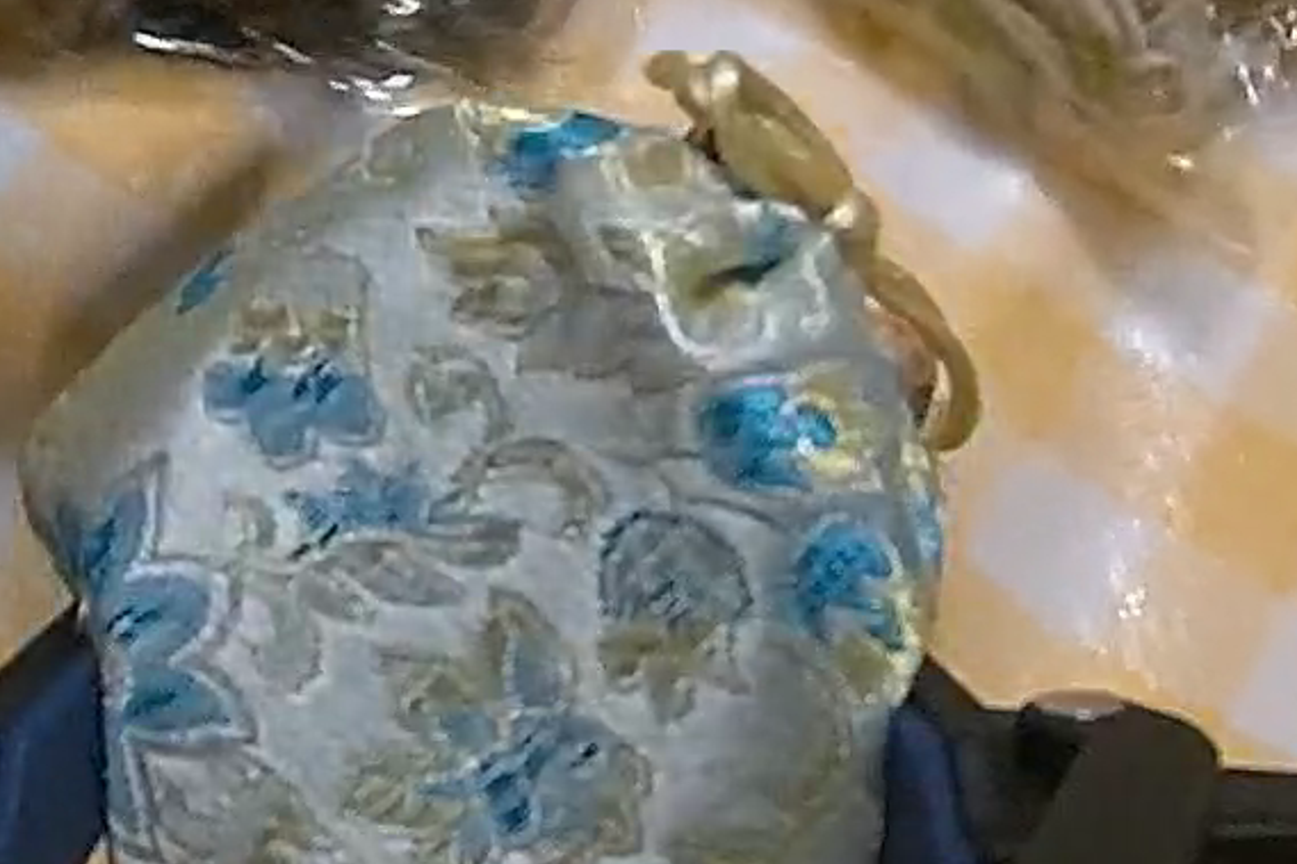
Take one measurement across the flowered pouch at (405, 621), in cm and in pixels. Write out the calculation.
Real size ≈ 6.0 cm
Opposite edges: (104, 689), (938, 503)
Size in the image = √((938 − 104)² + (689 − 503)²) = 854 px
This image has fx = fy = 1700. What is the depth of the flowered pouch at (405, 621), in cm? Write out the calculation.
Distance = focal length × real size ÷ size in the image = 1700 × 6.0 ÷ 854 = 11.9 cm
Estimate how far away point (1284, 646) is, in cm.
19.1
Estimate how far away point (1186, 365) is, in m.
0.212
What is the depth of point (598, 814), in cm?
10.8
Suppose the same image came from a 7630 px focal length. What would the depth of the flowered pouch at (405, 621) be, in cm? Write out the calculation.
Distance = focal length × real size ÷ size in the image = 7630 × 6.0 ÷ 854 = 53.6 cm
